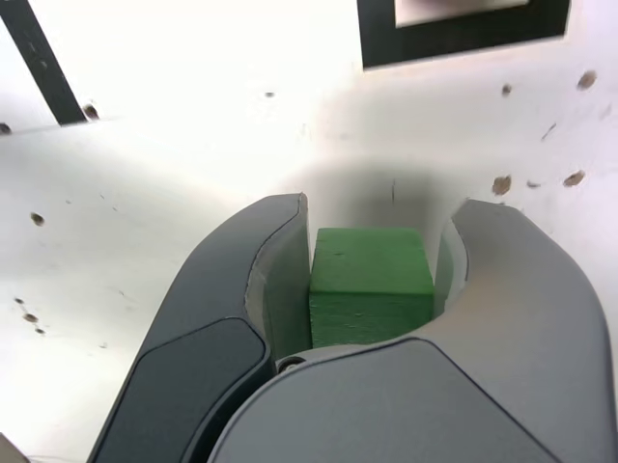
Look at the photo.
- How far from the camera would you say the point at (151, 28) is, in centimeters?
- I'd say 19.9 cm.
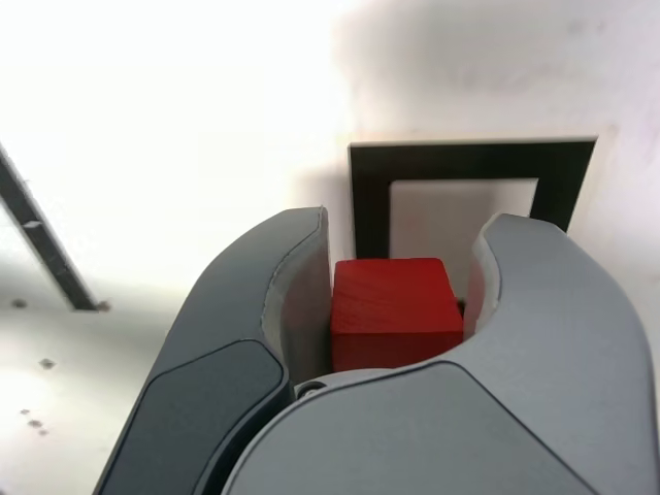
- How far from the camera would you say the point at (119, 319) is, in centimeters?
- I'd say 26.5 cm.
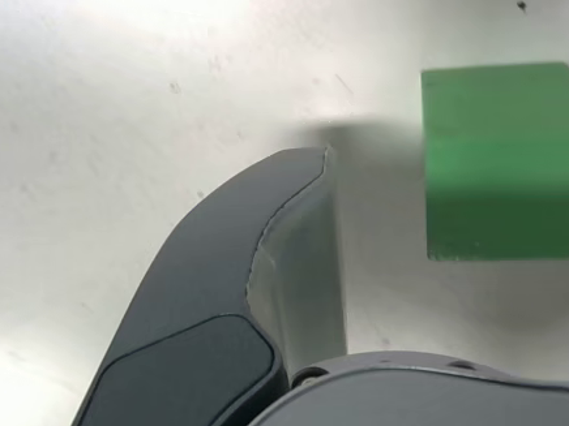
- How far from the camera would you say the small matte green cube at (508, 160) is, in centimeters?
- I'd say 11.3 cm.
